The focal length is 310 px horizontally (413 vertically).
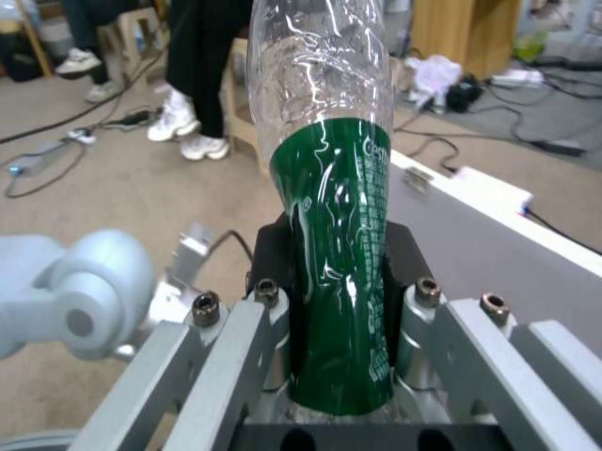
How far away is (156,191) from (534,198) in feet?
4.993

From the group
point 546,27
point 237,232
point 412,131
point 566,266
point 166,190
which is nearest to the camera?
point 566,266

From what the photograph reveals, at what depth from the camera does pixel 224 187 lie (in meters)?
1.311

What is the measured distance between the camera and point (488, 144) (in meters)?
1.450

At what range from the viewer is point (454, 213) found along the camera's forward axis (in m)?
0.422

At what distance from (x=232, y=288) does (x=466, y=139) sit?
4.082 feet

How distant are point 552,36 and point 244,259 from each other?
2.597 meters

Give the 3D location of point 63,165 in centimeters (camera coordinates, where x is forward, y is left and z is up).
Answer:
(148.9, 117.1, 22.8)

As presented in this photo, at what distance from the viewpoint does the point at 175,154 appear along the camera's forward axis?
1.521 metres

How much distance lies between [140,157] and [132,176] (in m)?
0.145

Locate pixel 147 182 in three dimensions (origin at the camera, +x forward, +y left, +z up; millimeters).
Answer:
(1359, 690, 150)

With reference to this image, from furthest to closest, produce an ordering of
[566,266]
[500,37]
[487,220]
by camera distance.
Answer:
[500,37] > [487,220] > [566,266]

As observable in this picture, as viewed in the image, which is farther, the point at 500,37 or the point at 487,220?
the point at 500,37

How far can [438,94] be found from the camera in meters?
1.676

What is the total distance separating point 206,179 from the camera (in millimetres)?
1361

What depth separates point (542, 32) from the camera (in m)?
2.275

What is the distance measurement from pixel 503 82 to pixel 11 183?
8.806 ft

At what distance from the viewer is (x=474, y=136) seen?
1499 mm

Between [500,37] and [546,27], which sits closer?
[500,37]

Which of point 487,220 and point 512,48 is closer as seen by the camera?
point 487,220

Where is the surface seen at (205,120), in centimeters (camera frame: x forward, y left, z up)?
(137.7, 43.2, 36.2)

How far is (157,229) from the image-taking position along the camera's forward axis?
1139mm

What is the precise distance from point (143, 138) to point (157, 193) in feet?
1.675
